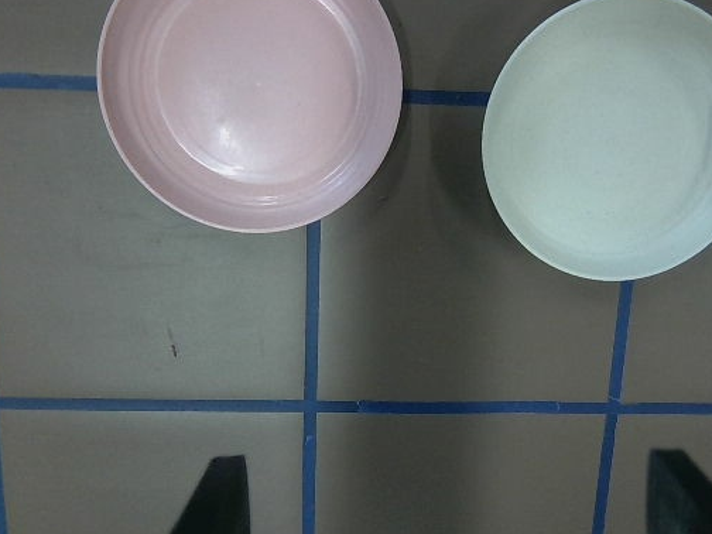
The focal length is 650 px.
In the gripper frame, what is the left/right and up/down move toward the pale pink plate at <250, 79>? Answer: left: 112 mm, up: 132 mm
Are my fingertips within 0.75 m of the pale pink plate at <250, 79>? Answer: yes
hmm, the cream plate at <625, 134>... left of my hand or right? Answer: right
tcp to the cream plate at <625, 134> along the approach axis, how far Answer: approx. 330 mm
